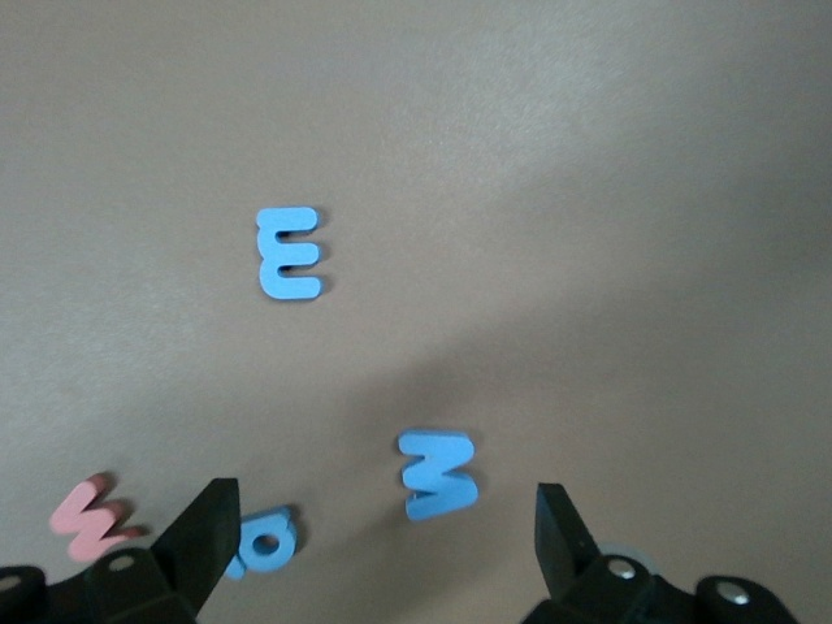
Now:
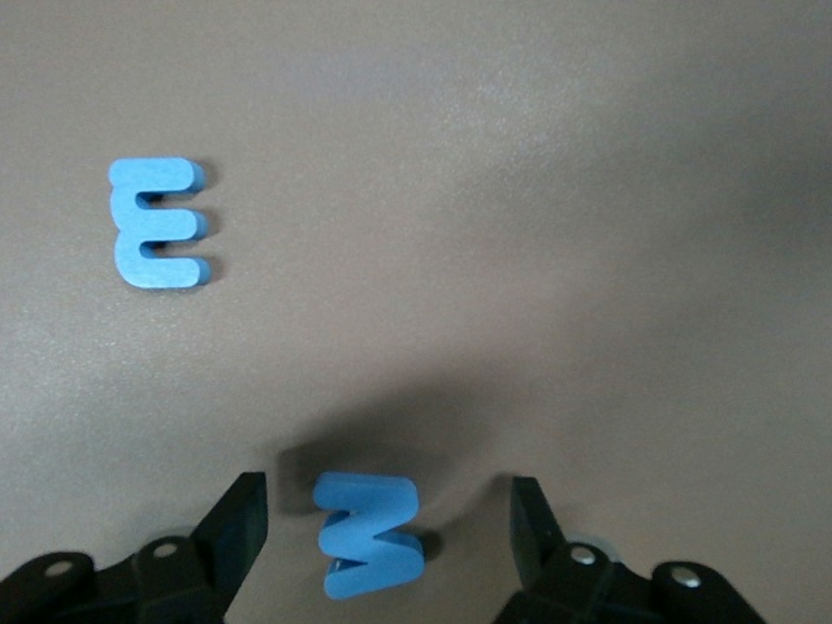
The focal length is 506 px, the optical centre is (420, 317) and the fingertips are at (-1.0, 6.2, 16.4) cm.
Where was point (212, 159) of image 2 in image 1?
[325, 206]
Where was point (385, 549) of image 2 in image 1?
[450, 483]
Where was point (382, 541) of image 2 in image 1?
[448, 477]
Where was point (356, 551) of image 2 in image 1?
[429, 485]
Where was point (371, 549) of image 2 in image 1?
[440, 483]
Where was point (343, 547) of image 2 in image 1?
[420, 482]
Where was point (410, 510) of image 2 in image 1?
[467, 454]
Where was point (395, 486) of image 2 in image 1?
[457, 438]
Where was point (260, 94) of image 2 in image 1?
[359, 159]
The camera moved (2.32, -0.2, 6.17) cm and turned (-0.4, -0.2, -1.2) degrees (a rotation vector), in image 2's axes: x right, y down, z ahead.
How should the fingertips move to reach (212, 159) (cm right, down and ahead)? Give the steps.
Match in image 1: (325, 206)
Lens distortion: small
Without the rotation = (325, 206) rotated by (0.4, 0.2, 1.2) degrees = (329, 200)
Shift in x = 329 - 212 = 117 px
Pixels from centre = 329 - 420 = -91 px
Depth = (focal length * move right - pixels from centre * move ahead) / shift = (506 * 2.32 - (-91) * 6.17) / 117 = (1173.92 - (-561.47)) / 117 = 1735.39 / 117 = 14.8 cm
Right of the camera = (x - centre x) * depth / focal length = (212 - 420) * 14.8 / 506 = -6.1 cm
Down from the camera = (y - centre y) * depth / focal length = (159 - 317) * 14.8 / 506 = -4.6 cm
From the fingertips = (right, down, depth) - fingertips = (-6.1, -4.6, 14.8) - (-1.0, 6.2, 16.4) = (-5.1, -10.8, -1.6) cm
Would the fingertips close on that exact spot? no
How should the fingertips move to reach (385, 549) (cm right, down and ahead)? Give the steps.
Match in image 1: (450, 483)
Lens distortion: small
Without the rotation = (450, 483) rotated by (0.4, 0.2, 1.2) degrees = (448, 480)
Shift in y = 480 - 549 = -69 px
Pixels from centre = 480 - 317 = 163 px
Depth = (focal length * move down - pixels from centre * move ahead) / shift = (506 * (-0.2) - 163 * 6.17) / (-69) = (-101.2 - 1005.71) / (-69) = -1106.91 / (-69) = 16.0 cm
Right of the camera = (x - centre x) * depth / focal length = (385 - 420) * 16.0 / 506 = -1.1 cm
Down from the camera = (y - centre y) * depth / focal length = (549 - 317) * 16.0 / 506 = 7.3 cm
From the fingertips = (right, down, depth) - fingertips = (-1.1, 7.3, 16.0) - (-1.0, 6.2, 16.4) = (-0.1, 1.1, -0.4) cm
Would the fingertips close on that exact spot? maybe
